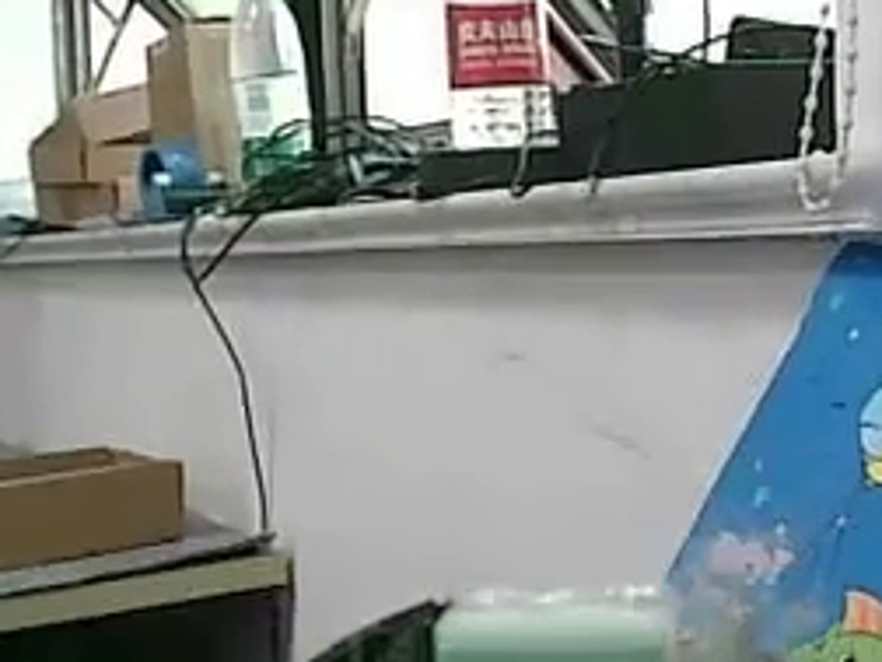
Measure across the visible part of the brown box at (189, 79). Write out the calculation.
Actual span ≈ 11.7 cm
Endpoints: (185, 27), (197, 156)
Span in the image = sqrt((197 - 185)^2 + (156 - 27)^2) = 130 px
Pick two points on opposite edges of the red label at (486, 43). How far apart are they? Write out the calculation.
Actual span ≈ 5.6 cm
Endpoints: (449, 43), (540, 43)
Span in the image = 540 - 449 = 91 px
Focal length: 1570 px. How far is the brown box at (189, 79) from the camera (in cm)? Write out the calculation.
Distance = focal length * actual span / span in the image = 1570 * 11.7 / 130 = 141.3 cm
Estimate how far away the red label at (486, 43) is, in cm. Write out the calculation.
Distance = focal length * actual span / span in the image = 1570 * 5.6 / 91 = 96.6 cm
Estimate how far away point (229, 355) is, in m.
1.306
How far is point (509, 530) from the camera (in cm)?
93.7
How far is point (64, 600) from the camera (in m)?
1.170
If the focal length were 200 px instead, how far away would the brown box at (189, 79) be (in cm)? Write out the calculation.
Distance = focal length * actual span / span in the image = 200 * 11.7 / 130 = 18.0 cm
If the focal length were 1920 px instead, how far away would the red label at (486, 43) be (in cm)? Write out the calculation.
Distance = focal length * actual span / span in the image = 1920 * 5.6 / 91 = 118.2 cm
